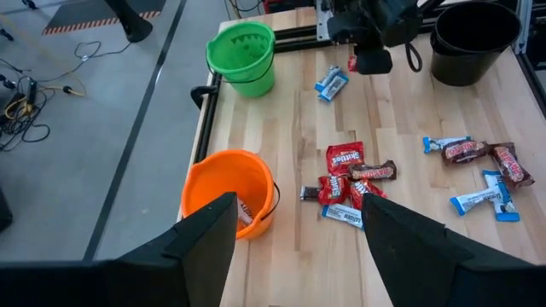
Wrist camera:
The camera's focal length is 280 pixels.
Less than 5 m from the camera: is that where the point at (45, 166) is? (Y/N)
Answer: Y.
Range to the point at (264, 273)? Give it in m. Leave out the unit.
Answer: 0.53
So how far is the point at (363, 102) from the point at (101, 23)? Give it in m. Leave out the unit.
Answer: 3.18
